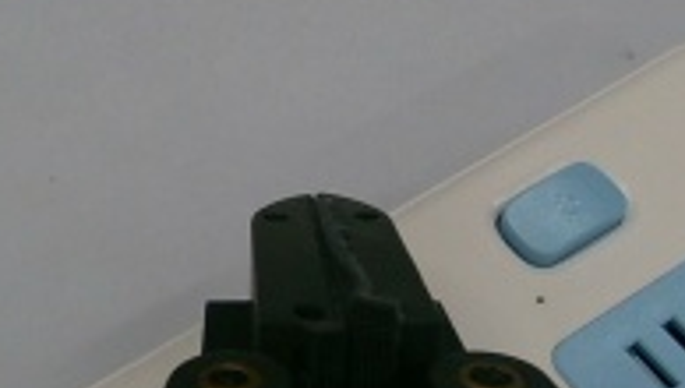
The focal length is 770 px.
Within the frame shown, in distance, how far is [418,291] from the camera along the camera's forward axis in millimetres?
86

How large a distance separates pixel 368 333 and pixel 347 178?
86 mm

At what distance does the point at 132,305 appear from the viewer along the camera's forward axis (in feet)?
0.49

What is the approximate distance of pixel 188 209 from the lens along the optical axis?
16.0 cm

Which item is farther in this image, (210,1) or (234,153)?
(210,1)

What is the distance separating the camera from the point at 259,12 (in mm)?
193

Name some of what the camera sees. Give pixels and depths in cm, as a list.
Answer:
- small blue button (563,209): 11.9 cm

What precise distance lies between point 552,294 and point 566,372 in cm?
1.2

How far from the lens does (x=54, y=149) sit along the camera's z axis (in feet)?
0.56

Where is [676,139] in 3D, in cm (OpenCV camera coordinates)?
(5.2, -0.8, 12.7)

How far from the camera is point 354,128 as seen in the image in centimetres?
17.1

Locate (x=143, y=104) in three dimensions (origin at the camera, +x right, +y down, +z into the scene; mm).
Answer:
(-47, -21, 178)

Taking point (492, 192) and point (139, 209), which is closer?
point (492, 192)

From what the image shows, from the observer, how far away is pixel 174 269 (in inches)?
6.00

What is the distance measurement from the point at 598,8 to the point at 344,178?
74 millimetres

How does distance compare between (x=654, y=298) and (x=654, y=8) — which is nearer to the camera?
(x=654, y=298)

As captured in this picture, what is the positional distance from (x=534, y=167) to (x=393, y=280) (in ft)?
0.15

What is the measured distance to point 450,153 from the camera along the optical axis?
0.17 metres
